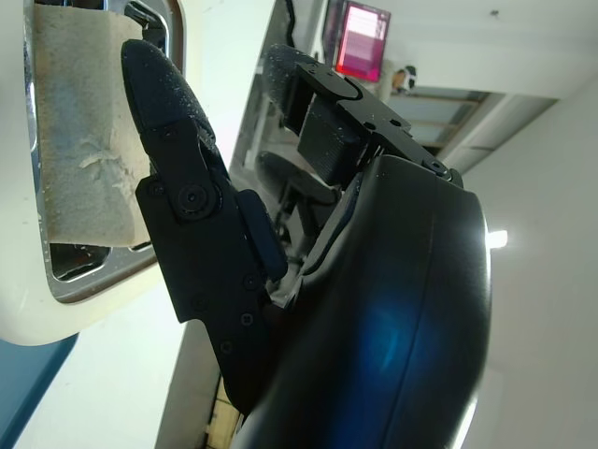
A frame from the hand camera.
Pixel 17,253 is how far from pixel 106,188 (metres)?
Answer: 0.04 metres
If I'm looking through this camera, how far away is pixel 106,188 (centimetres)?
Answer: 12 centimetres
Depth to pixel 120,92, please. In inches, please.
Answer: 5 inches
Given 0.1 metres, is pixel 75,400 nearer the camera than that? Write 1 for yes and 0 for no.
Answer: 0
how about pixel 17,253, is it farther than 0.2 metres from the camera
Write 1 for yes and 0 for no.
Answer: 0
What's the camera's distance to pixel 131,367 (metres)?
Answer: 0.41 metres
